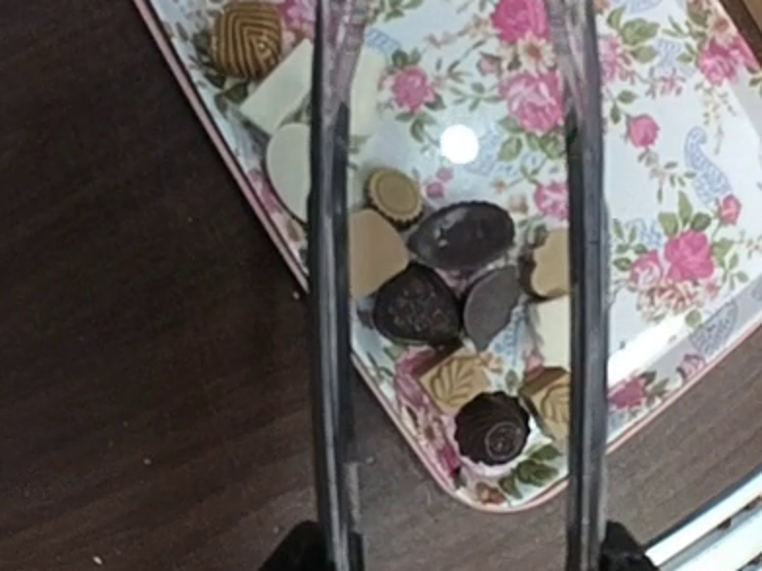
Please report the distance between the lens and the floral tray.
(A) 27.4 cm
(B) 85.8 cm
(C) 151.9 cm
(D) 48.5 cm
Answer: (A) 27.4 cm
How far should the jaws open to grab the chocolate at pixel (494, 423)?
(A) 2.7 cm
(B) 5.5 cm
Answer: (A) 2.7 cm
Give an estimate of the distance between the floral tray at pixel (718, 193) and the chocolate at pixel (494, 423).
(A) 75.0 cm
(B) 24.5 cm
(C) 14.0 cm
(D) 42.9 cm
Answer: (C) 14.0 cm
